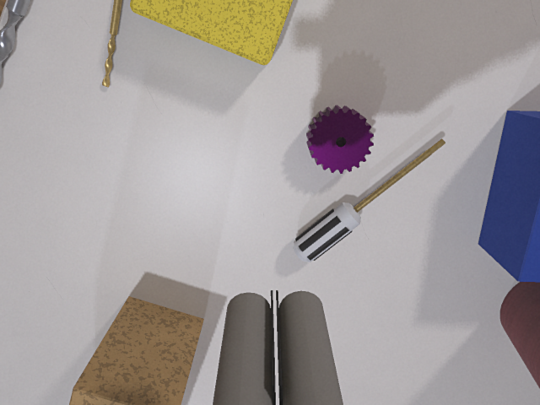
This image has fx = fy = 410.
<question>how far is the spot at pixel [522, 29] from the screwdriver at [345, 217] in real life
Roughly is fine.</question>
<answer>0.14m.</answer>
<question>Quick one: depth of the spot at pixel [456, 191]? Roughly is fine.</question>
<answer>0.26m.</answer>
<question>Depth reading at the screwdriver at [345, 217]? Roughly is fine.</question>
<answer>0.25m.</answer>
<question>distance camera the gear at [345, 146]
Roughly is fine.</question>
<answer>0.23m.</answer>
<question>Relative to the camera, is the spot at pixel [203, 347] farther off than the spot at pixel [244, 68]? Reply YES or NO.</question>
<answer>YES.</answer>
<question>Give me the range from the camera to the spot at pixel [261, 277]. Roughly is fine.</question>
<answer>0.28m.</answer>
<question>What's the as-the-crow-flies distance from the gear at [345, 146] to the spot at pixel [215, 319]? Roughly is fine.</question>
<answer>0.16m.</answer>
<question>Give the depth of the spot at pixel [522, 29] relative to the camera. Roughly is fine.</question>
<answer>0.23m.</answer>
